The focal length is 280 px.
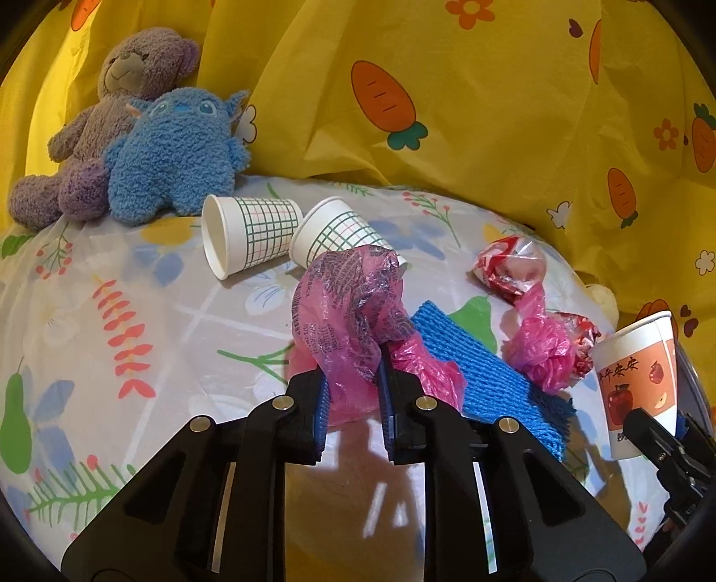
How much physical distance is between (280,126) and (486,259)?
28.8 cm

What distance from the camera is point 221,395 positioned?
0.14 metres

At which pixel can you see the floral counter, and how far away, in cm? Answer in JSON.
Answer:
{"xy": [134, 291], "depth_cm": 17.2}

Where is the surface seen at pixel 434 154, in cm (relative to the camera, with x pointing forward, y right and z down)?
(39.0, 12.8, -21.1)

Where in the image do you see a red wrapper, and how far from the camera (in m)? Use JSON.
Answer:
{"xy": [510, 264], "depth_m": 0.247}

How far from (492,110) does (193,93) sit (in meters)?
0.41

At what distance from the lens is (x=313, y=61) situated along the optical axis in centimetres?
22.9

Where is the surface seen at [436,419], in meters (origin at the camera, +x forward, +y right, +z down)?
(0.070, 0.024, 0.039)

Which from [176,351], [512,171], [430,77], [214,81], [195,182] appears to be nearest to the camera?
[176,351]

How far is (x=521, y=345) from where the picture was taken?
0.615ft

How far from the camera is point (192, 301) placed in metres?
0.18

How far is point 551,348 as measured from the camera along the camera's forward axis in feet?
0.55

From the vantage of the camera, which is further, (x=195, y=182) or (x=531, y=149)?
(x=531, y=149)

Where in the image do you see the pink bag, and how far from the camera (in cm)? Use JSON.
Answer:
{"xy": [354, 314], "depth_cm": 10.1}

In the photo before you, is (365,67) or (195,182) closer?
(195,182)

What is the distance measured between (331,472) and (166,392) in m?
0.11

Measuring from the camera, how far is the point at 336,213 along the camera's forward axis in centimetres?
19.1

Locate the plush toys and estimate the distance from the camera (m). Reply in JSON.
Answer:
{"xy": [148, 134], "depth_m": 0.209}

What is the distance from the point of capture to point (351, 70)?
29.9 centimetres

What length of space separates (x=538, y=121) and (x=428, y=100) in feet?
0.56

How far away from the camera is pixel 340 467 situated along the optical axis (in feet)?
0.40

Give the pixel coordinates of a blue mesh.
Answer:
(475, 363)
